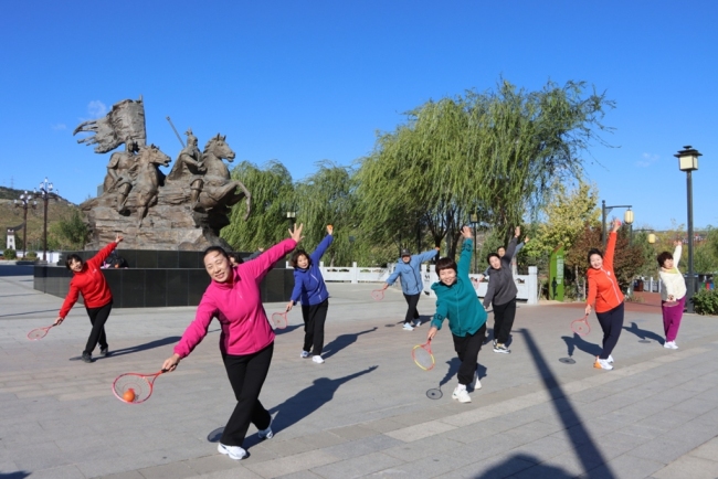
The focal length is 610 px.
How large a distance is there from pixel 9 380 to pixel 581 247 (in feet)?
63.6

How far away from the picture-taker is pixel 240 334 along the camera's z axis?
439 cm

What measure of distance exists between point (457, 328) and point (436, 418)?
0.97 meters

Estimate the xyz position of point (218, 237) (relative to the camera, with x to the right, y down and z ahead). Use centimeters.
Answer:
(-419, -5, 1831)

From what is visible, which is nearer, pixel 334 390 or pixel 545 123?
pixel 334 390

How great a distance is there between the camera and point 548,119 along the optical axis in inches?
803

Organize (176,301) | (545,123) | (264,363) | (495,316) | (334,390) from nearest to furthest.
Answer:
(264,363), (334,390), (495,316), (176,301), (545,123)

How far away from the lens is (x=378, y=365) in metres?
8.35

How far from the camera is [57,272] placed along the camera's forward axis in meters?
18.4

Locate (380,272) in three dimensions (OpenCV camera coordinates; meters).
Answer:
(1.14, 1.73, 32.59)

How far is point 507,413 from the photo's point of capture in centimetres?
584

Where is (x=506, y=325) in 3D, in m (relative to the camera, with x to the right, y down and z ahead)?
(2.27, 1.32, 9.45)

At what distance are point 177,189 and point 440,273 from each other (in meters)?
13.2

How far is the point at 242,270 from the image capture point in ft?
14.7

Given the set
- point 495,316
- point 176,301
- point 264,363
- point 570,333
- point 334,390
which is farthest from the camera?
point 176,301

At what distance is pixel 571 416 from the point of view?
5746 millimetres

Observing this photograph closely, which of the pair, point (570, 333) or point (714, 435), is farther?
point (570, 333)

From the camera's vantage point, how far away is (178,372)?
766 centimetres

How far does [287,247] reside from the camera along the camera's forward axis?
487cm

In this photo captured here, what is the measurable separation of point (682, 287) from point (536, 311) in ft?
22.5

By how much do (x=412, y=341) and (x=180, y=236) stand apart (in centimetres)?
884

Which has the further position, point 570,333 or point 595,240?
point 595,240

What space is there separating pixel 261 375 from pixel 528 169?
59.0ft
